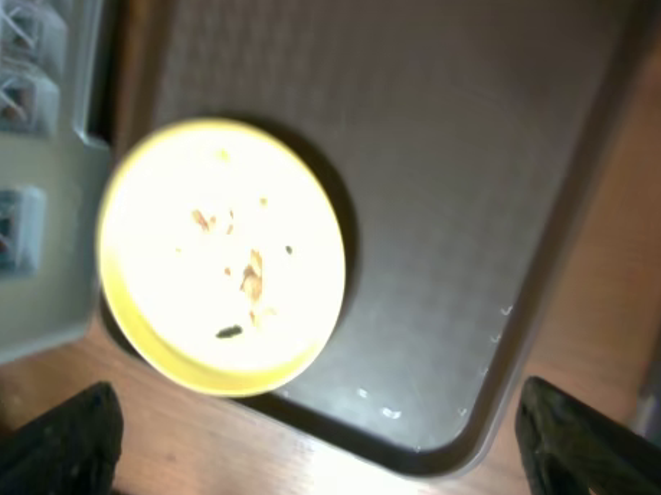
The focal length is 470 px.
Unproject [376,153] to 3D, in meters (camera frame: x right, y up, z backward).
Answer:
(0.029, 0.060, -0.301)

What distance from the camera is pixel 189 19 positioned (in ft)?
1.053

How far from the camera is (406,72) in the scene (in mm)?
289

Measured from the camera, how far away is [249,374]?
33.9 cm

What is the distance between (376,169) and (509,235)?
0.090 metres

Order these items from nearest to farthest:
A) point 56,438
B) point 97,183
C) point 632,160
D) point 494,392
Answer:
point 56,438 < point 632,160 < point 494,392 < point 97,183

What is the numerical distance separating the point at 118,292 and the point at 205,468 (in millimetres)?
156

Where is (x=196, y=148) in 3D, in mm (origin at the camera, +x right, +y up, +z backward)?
(-94, 69, -323)

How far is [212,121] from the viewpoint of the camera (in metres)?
0.325

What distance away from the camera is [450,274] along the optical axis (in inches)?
11.73

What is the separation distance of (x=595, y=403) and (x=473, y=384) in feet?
0.231

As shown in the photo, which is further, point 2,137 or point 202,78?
point 202,78

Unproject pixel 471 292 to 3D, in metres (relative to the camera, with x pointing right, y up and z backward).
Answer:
(0.088, -0.028, -0.296)

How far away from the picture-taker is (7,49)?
0.257 metres

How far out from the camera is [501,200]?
284 mm

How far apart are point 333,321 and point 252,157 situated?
4.85 inches

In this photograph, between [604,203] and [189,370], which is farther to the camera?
[189,370]

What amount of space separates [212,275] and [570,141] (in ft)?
0.812

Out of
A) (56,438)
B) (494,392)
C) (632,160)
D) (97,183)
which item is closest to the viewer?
(56,438)

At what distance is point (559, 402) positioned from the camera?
83 mm

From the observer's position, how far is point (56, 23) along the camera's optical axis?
0.279 metres

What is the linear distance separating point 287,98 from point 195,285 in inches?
5.94
